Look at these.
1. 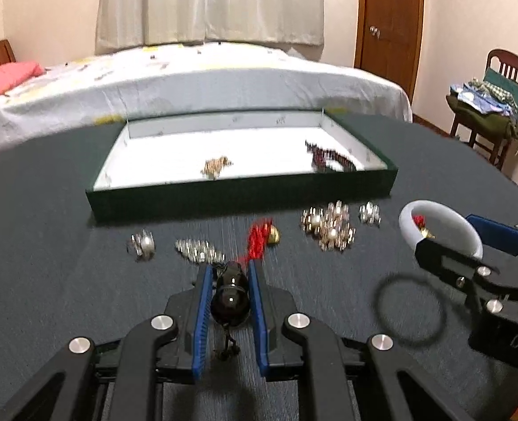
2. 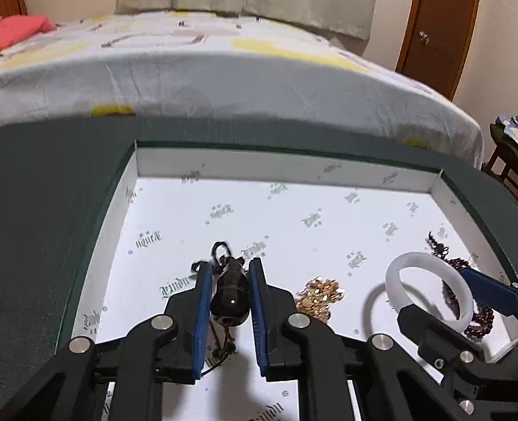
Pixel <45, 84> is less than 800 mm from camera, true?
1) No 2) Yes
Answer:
2
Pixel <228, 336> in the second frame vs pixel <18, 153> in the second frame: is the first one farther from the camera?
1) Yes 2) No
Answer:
2
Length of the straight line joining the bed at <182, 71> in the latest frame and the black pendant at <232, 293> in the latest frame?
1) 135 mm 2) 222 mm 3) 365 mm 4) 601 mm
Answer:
3
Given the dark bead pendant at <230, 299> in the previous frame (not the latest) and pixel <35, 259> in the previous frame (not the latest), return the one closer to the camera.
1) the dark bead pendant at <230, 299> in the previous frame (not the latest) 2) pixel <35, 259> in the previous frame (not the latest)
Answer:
1
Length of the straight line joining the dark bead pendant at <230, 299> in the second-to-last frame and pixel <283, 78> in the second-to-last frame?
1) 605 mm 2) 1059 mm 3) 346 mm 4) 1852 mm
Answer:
1
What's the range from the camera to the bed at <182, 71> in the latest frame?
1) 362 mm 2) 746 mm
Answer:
1
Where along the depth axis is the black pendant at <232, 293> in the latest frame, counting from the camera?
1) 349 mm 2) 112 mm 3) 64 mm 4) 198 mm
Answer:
2
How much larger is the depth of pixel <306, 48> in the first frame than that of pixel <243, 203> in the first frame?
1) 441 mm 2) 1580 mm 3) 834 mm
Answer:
2
